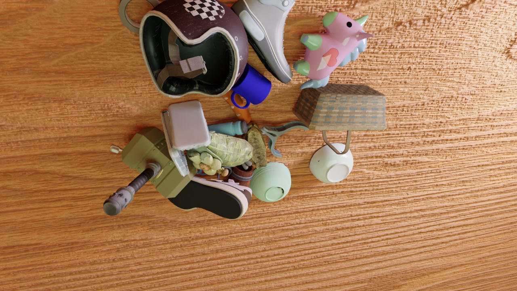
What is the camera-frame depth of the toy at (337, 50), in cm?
97.7
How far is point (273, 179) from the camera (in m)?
1.207
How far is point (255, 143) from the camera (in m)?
1.119
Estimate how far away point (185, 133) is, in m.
0.917
